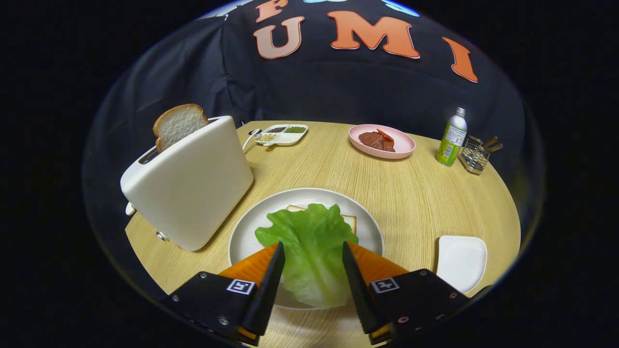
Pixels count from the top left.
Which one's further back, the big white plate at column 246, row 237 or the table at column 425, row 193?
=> The table
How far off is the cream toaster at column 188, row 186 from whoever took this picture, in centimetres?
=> Approx. 15.6 cm
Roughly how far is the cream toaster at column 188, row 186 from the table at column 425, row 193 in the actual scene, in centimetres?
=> Approx. 41.4 cm
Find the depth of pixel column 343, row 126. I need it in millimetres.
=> Approx. 590 mm
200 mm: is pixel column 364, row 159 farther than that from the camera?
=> Yes
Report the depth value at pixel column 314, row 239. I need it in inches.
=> Approx. 6.3 in
